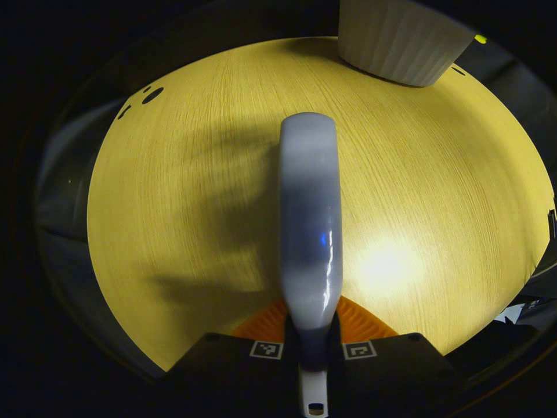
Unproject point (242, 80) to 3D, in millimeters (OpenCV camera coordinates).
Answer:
(-62, -203, 200)

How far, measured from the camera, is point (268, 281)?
15.1cm

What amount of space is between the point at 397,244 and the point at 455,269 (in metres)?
0.093

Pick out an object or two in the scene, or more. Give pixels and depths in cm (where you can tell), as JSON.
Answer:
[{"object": "white ribbed garbage bin", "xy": [401, 38]}, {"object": "small grey-white broom", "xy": [311, 220], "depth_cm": 10.8}, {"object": "yellow wooden desktop", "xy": [436, 174], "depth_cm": 14.5}]

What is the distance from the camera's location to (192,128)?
0.193 metres

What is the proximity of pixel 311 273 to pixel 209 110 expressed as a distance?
235 mm

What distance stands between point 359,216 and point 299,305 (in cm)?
9.9

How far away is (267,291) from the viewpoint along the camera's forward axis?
150 millimetres

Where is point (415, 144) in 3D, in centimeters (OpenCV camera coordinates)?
(14.8, -8.4, 15.4)

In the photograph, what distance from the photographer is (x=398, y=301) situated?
130mm

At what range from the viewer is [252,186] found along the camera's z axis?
168 millimetres

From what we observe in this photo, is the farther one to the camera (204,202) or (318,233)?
(204,202)

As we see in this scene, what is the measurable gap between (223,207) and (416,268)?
19.7cm

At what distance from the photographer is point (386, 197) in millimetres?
150

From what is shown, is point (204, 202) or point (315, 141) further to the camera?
point (204, 202)

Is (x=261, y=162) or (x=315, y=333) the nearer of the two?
(x=315, y=333)

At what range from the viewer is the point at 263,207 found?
16.3 cm

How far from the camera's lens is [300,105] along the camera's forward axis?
17.9 cm
